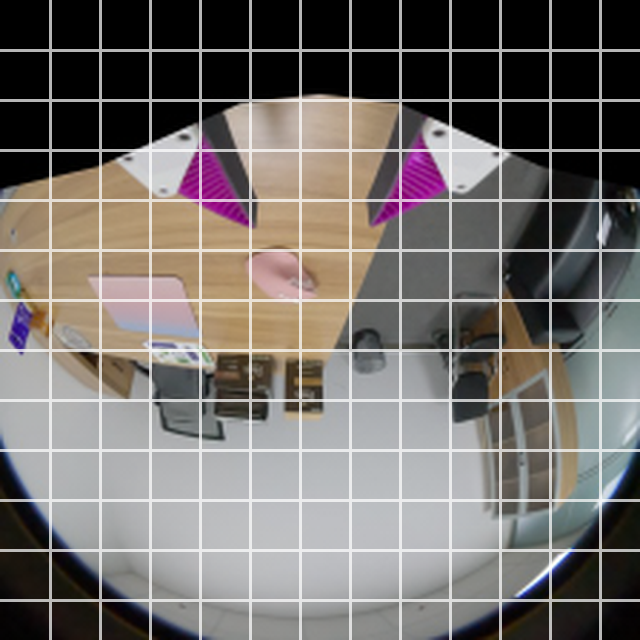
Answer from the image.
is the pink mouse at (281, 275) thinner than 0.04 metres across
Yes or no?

no

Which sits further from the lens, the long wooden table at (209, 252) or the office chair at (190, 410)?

office chair

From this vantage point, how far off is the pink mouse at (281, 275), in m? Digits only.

0.379

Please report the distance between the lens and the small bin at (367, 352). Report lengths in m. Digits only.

1.802

